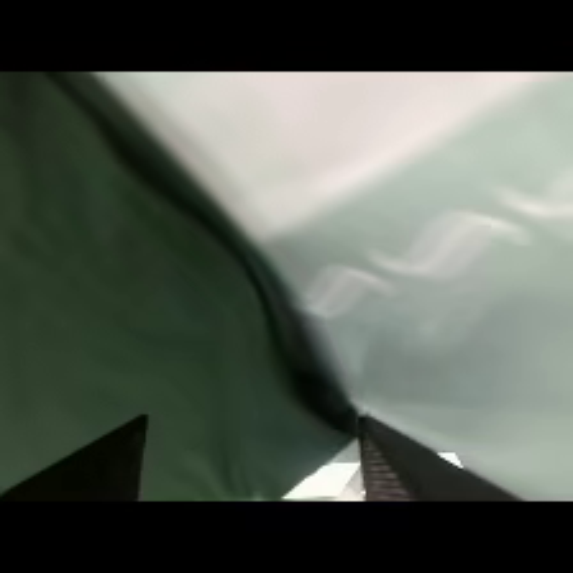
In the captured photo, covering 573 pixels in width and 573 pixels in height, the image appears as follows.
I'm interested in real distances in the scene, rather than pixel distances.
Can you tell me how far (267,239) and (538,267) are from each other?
0.070 metres

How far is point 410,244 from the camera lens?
0.143 m

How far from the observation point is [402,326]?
0.156 metres

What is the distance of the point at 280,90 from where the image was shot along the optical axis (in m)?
0.141

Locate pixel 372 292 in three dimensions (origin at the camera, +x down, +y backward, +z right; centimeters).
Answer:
(-0.7, -15.7, 3.3)

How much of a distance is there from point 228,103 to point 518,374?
100 mm

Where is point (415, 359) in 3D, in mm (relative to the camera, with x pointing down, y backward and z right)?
(11, -160, 46)

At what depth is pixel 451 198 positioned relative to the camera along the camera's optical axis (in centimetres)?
13.1

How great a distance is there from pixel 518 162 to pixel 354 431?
0.100 m

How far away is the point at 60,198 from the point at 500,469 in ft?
0.547

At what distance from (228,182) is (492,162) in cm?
6.9

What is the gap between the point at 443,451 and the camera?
6.80 inches

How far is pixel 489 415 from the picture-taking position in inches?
6.15

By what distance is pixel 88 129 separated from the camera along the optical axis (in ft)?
0.596

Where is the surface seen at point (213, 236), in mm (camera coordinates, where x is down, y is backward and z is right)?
(-25, -177, -11)

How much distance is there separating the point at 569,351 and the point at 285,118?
0.086 metres

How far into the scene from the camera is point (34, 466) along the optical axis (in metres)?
0.308

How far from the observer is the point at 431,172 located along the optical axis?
0.131m
